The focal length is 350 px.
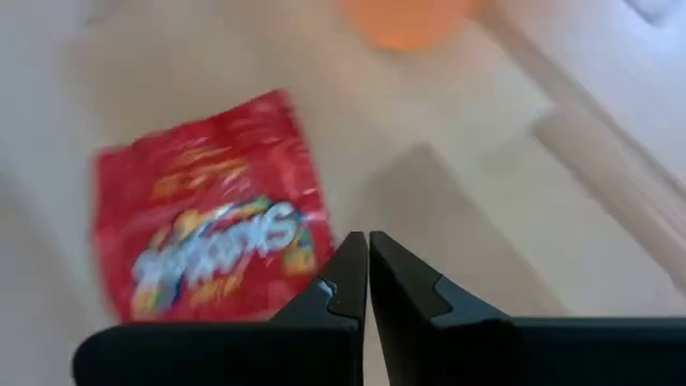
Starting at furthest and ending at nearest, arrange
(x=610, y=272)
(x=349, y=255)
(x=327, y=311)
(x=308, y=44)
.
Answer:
(x=308, y=44) → (x=610, y=272) → (x=349, y=255) → (x=327, y=311)

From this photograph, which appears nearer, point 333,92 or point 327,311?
point 327,311

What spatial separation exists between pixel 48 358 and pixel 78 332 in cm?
1.4

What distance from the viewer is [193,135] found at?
12.7cm

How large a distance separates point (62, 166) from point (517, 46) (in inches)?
7.17

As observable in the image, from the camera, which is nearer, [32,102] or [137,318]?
[137,318]

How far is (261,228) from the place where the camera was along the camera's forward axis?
12.1cm

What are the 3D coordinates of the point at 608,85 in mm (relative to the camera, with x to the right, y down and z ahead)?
(94, -37, 121)

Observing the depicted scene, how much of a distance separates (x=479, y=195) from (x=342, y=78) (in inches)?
2.59

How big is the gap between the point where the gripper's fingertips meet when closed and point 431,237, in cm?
2.3

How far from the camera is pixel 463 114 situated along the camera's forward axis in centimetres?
12.5

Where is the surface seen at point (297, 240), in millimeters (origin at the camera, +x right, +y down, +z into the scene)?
(-15, 17, 120)

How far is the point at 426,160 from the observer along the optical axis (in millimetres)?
124

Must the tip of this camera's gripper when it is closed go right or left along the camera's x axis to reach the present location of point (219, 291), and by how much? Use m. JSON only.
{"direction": "left", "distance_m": 0.053}

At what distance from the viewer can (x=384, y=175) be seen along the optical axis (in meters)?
0.12

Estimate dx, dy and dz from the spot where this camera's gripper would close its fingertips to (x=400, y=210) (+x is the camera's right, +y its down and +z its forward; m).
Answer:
(0.010, -0.012, 0.014)

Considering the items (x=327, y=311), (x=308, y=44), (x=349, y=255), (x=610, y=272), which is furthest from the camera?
(x=308, y=44)

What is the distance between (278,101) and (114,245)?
8.0 centimetres

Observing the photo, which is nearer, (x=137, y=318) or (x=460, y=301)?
(x=460, y=301)

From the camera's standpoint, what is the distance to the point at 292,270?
0.12 metres

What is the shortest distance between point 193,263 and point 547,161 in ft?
0.42

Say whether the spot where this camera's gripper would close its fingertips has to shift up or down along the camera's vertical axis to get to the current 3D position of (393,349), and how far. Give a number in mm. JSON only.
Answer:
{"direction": "down", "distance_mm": 17}

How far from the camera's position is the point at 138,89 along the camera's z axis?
0.14 meters

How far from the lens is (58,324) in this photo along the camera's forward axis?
130mm

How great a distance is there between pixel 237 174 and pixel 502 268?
9.7 cm

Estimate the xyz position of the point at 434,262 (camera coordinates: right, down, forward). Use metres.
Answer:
(0.032, 0.024, 0.120)

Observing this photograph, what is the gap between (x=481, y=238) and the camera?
119 mm
